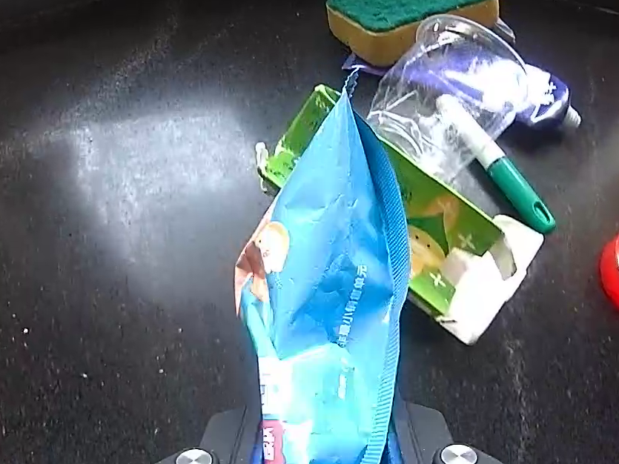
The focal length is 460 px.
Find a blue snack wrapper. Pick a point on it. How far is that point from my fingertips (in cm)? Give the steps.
Where the fingertips would meet: pixel (319, 381), depth: about 13.1 cm
Blue snack wrapper: pixel (326, 299), depth: about 10.1 cm
Forward = object depth - fingertip depth = 10.1 - 13.1 = -3.0 cm
Right of the fingertips: about 0.2 cm
Down from the fingertips: about -2.7 cm
Distance = sqrt(forward^2 + right^2 + down^2) = sqrt((-3.0)^2 + 0.2^2 + (-2.7)^2) = 4.0 cm
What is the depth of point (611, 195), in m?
0.238
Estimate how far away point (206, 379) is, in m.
0.181
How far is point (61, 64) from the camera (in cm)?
26.1
